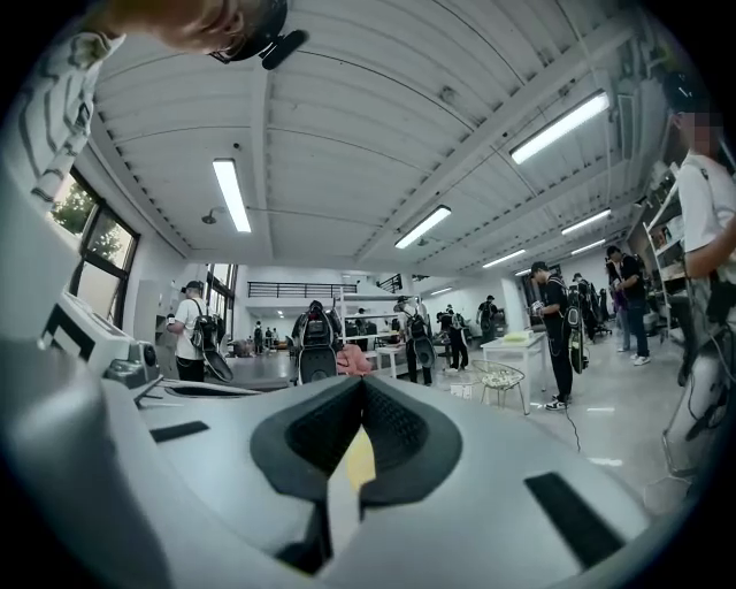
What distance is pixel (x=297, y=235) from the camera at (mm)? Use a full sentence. Relative to the camera, pixel (x=297, y=235) sits at a depth of 2988 mm.
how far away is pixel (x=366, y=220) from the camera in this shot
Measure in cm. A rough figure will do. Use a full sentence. The estimated depth of pixel (x=366, y=220) from the camera is 277 cm.
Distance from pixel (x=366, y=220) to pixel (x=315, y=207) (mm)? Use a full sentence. Pixel (x=366, y=220) lies at a distance from pixel (x=315, y=207) of about 849 mm.
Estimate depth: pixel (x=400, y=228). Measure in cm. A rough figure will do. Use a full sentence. In this image, the depth of pixel (x=400, y=228) is roughly 291 cm.
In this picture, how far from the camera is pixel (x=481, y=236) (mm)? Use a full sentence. The range from the camera to pixel (x=481, y=236) is 3117 mm.
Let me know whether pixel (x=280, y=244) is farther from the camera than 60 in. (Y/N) Y
